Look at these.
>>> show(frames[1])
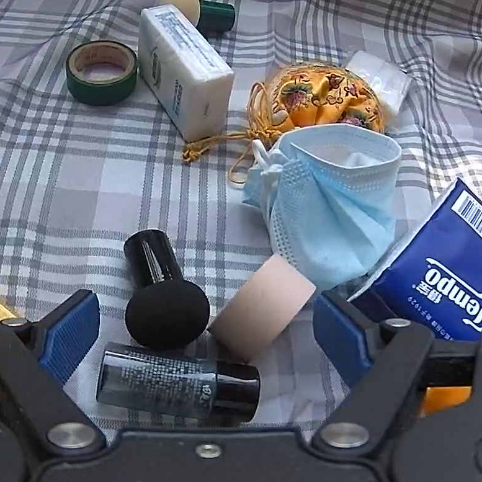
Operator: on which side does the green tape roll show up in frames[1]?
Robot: left
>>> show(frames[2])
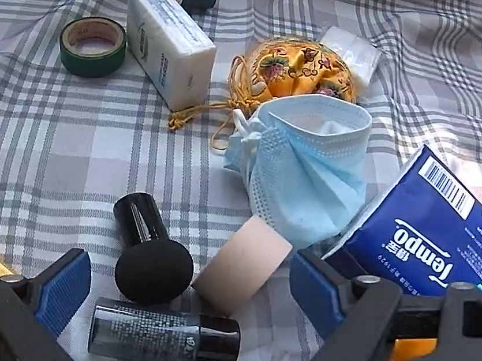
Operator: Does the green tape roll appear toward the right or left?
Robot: left
